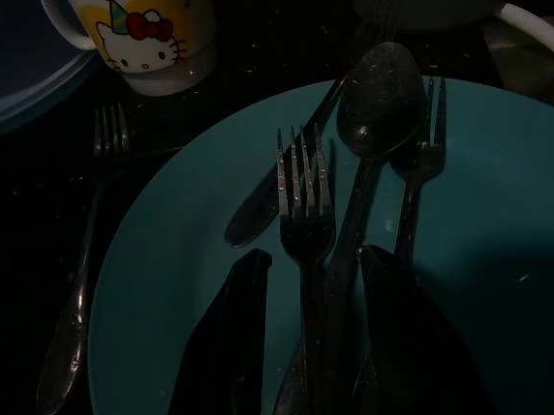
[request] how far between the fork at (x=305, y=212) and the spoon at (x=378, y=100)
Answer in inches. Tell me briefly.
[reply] distance from the fork at (x=305, y=212) to the spoon at (x=378, y=100) is roughly 2.6 inches
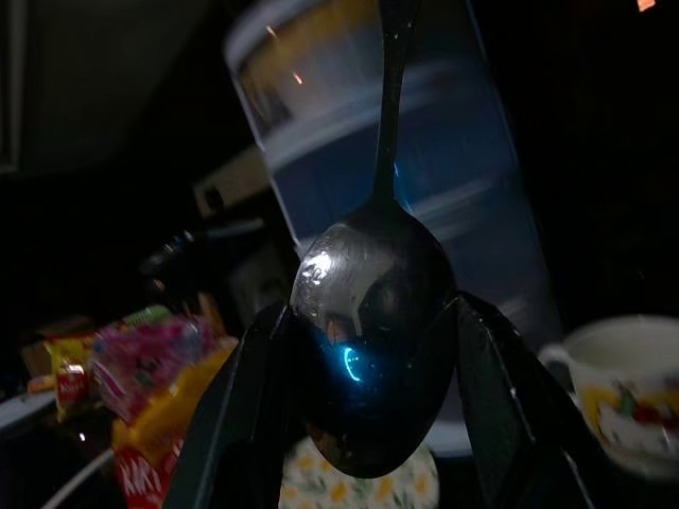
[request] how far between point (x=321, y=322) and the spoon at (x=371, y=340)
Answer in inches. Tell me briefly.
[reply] distance from point (x=321, y=322) to the spoon at (x=371, y=340) is roughly 0.5 inches
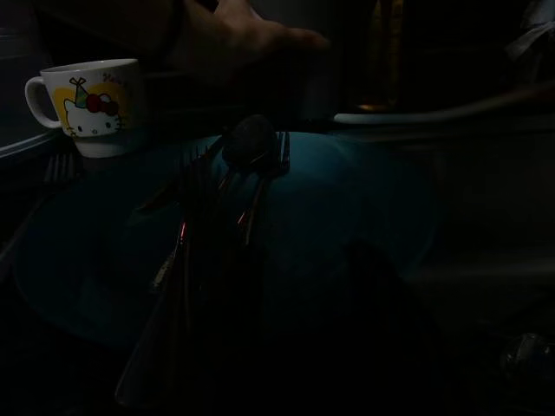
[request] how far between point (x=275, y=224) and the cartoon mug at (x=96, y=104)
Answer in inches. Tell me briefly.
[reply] distance from point (x=275, y=224) to the cartoon mug at (x=96, y=104) is roughly 8.9 inches
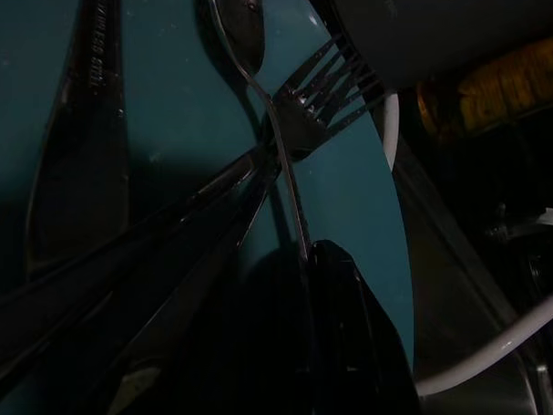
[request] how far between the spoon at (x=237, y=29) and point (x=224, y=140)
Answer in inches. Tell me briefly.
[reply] distance from the spoon at (x=237, y=29) to point (x=224, y=140) is roughly 1.5 inches
